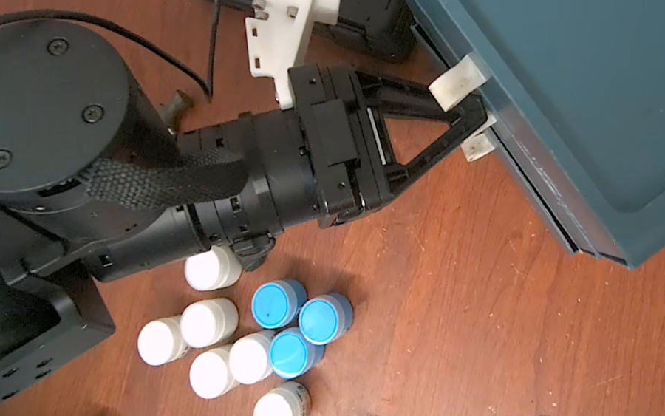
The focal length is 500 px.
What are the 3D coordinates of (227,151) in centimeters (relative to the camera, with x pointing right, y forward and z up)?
(-4.6, 24.6, 2.6)

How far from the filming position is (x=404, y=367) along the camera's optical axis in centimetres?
39.8

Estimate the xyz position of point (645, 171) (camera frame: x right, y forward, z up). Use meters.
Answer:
(0.104, 0.148, 0.011)

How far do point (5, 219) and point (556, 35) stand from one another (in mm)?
199

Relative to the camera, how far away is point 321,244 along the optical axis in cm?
43.0

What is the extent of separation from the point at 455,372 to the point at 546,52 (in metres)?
0.28

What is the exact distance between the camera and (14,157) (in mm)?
181

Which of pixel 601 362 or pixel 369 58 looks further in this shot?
pixel 369 58

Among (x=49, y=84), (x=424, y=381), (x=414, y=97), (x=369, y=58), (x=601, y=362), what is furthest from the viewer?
(x=369, y=58)

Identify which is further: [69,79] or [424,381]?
[424,381]

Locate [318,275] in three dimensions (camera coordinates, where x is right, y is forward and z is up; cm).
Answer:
(-0.7, 42.9, -5.1)

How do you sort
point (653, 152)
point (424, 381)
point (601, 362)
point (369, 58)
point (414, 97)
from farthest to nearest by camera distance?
point (369, 58) → point (424, 381) → point (601, 362) → point (414, 97) → point (653, 152)

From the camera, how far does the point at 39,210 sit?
196 mm

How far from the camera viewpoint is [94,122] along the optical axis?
18.6 centimetres

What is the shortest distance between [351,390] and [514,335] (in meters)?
0.14

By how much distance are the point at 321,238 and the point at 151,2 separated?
277 mm

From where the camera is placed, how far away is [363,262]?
1.361ft

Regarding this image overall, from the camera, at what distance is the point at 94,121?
186 millimetres

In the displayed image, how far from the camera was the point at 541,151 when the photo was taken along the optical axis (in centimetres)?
16.9

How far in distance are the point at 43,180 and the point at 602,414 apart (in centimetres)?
36.1

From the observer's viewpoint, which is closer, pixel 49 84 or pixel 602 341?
pixel 49 84

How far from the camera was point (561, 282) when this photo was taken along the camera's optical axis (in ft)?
1.16

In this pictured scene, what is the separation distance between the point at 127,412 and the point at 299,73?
359 millimetres
